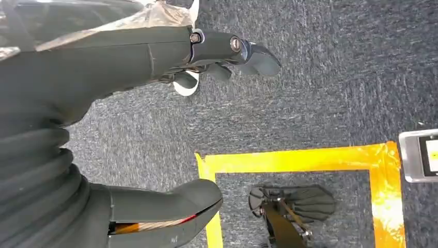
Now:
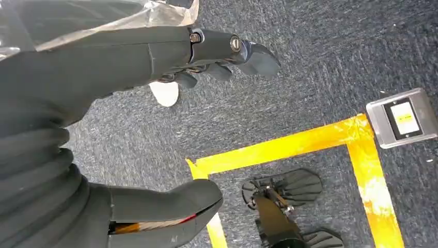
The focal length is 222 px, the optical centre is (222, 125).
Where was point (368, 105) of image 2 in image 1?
[401, 134]
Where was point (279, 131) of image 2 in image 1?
[299, 143]
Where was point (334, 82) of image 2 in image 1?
[369, 103]
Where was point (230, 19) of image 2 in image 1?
[268, 16]
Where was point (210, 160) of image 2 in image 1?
[221, 159]
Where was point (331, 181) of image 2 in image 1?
[345, 204]
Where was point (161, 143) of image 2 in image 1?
[171, 132]
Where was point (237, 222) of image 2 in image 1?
[237, 225]
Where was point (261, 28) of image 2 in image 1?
[301, 31]
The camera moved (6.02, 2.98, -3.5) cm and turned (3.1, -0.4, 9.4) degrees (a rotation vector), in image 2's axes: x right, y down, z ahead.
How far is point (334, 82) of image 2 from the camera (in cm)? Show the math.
In image 1: (369, 103)
Lens distortion: small
Without the rotation = (369, 103) rotated by (-3.1, 0.4, -9.4) degrees = (366, 91)
Parallax in x = 366 - 334 = 32 px
Pixels from centre = 366 - 222 = 144 px
Depth = (focal length · move right - pixels from centre · move ahead) / parallax = (222 · 6.02 - 144 · (-3.5)) / 32 = (1336.44 - (-504)) / 32 = 1840.44 / 32 = 57.5 cm
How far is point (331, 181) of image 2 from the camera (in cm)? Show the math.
In image 1: (345, 204)
Lens distortion: small
Without the rotation = (345, 204) rotated by (-3.1, 0.4, -9.4) degrees = (362, 196)
Parallax in x = 362 - 331 = 31 px
Pixels from centre = 362 - 222 = 140 px
Depth = (focal length · move right - pixels from centre · move ahead) / parallax = (222 · 6.02 - 140 · (-3.5)) / 31 = (1336.44 - (-490)) / 31 = 1826.44 / 31 = 58.9 cm
